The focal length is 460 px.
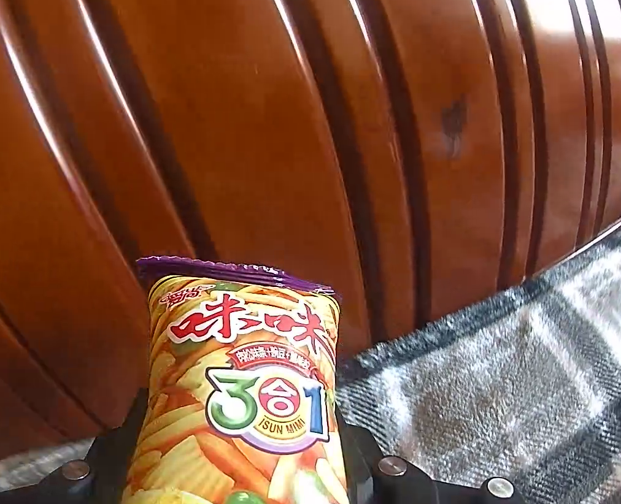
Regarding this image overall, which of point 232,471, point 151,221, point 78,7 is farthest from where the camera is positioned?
point 151,221

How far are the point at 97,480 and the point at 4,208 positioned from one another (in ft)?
0.402

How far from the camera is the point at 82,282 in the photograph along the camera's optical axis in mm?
171

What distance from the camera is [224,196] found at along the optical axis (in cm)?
17.3

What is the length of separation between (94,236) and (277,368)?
0.113 metres

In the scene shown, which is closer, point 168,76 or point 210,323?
point 210,323

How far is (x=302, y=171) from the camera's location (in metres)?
0.179

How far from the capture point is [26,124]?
13.4cm

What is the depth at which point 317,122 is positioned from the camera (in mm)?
171

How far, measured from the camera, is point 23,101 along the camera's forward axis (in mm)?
129

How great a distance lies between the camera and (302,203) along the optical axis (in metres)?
0.186

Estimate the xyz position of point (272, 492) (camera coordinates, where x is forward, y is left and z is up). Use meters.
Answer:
(0.067, 0.005, -0.039)

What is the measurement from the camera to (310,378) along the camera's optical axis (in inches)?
3.48

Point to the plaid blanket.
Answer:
(551, 409)

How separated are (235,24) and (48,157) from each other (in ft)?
0.265

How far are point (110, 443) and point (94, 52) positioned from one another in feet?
0.403

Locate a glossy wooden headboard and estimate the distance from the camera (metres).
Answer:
[245, 72], 0.152 metres

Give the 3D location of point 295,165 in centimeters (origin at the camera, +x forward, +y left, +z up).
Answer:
(17.6, 0.5, 3.4)

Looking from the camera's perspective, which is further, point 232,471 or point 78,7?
point 78,7
